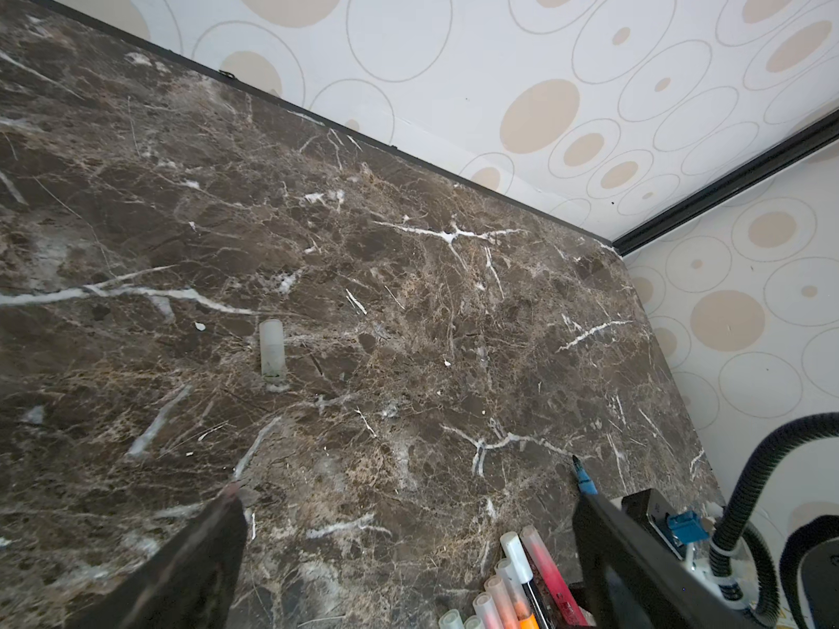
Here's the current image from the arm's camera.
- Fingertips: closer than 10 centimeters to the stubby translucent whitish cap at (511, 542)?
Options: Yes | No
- No
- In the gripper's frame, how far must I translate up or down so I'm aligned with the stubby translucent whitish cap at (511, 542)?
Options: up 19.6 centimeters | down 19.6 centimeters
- down 19.6 centimeters
